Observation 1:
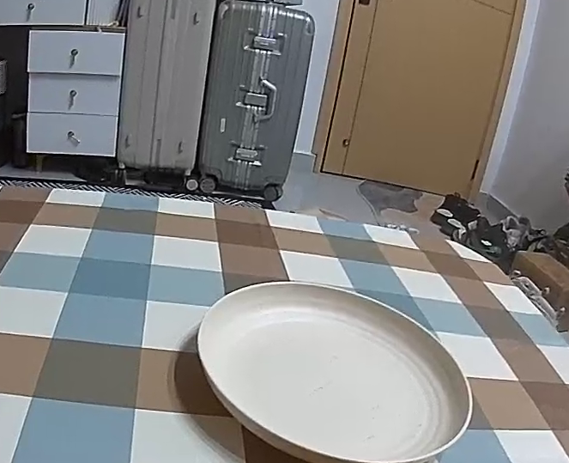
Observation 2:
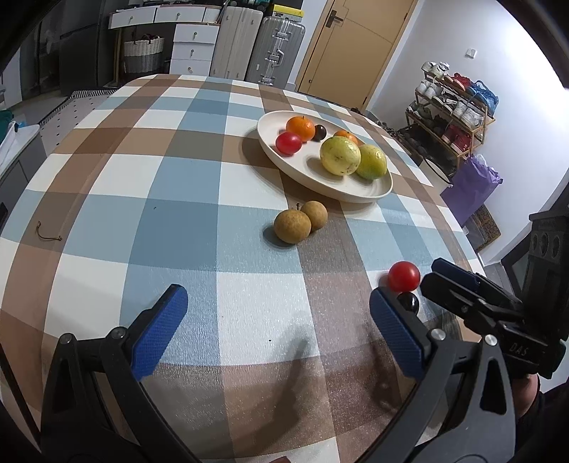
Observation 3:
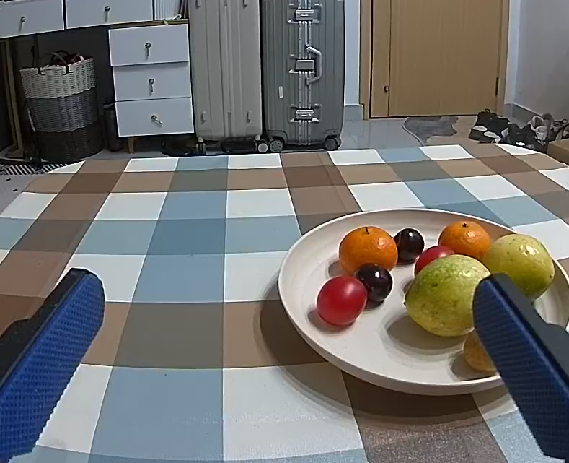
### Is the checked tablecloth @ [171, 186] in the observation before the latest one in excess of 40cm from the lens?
No.

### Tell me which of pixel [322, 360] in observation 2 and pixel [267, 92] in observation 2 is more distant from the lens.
Pixel [267, 92] in observation 2 is further.

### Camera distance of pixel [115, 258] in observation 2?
It's roughly 16cm from the lens.

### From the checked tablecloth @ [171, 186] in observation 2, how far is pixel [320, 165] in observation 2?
Roughly 23cm in a straight line.

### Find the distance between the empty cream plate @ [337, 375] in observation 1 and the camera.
About 47cm.

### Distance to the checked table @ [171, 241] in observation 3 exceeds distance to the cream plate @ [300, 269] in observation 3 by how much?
Looks like 8cm.

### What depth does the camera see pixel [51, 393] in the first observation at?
It's roughly 37cm from the lens.

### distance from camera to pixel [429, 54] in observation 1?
Roughly 323cm.

